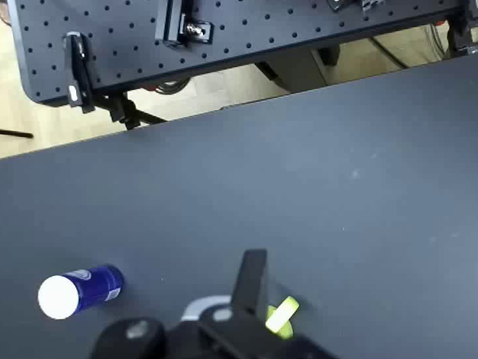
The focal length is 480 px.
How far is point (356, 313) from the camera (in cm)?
63.9
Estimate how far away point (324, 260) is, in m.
0.642
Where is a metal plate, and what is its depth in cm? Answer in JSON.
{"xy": [268, 12], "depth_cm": 60.7}
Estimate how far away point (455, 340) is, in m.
0.622
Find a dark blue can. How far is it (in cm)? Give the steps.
Pixel: (72, 291)
Edge pixels: (39, 302), (123, 281)
Span in the image = sqrt((123 - 39)^2 + (302 - 281)^2) = 87 px
Real span ≈ 11.0 cm
Distance = focal length * real span / span in the image = 480 * 11.0 / 87 = 60.7 cm
